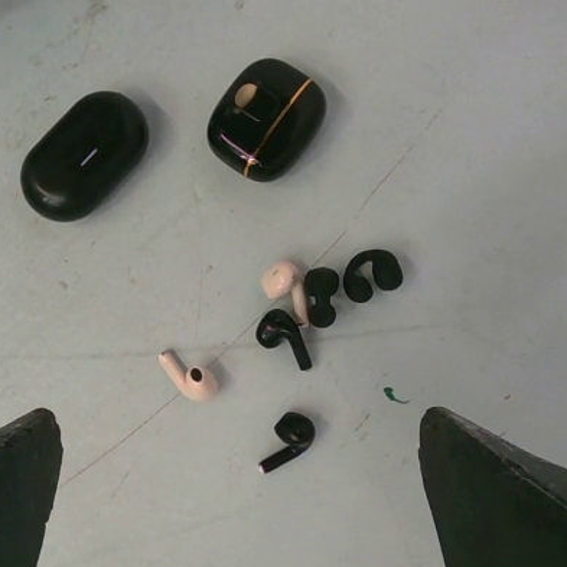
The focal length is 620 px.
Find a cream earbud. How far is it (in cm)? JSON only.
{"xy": [194, 381], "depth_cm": 27.3}
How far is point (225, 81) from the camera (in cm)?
29.9
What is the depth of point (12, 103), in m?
0.304
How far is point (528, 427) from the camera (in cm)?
27.8
